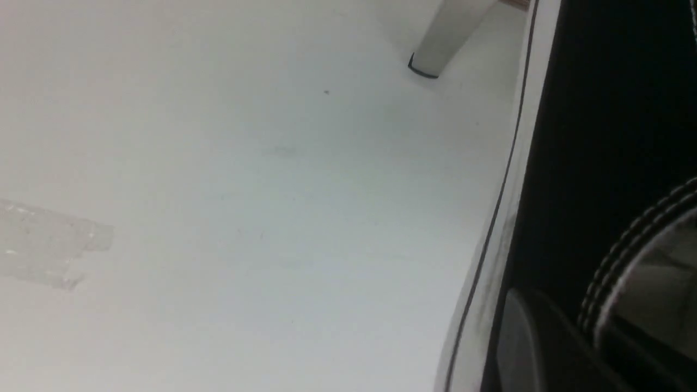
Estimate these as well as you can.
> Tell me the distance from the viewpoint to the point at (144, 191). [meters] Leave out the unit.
0.318
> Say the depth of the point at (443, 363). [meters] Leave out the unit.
0.330
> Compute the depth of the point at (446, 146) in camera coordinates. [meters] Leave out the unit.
0.340
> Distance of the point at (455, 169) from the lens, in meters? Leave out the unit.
0.340
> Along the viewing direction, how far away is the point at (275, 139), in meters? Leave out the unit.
0.328
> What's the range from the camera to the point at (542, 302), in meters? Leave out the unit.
0.105
